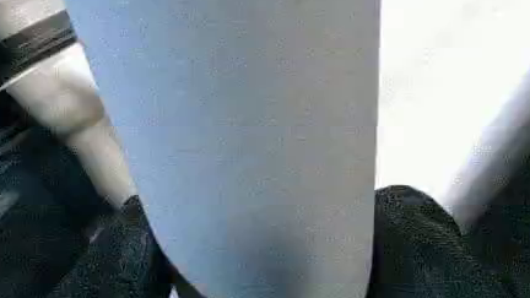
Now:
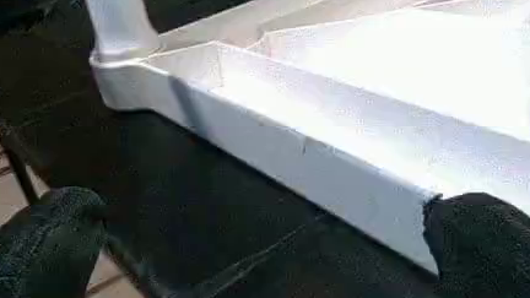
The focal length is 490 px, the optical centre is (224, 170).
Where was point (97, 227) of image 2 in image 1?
on the gripper
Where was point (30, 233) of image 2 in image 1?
on the gripper
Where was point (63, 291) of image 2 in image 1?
on the gripper
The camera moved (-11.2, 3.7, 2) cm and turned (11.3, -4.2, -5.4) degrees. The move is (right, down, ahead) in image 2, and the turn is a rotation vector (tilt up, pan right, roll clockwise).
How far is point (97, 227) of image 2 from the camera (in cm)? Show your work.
Same point in image 1: it moves with the camera, so can't triangulate
Depth ≈ 8.8 cm
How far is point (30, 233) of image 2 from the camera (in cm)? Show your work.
Same point in image 1: it moves with the camera, so can't triangulate
Depth ≈ 7.3 cm
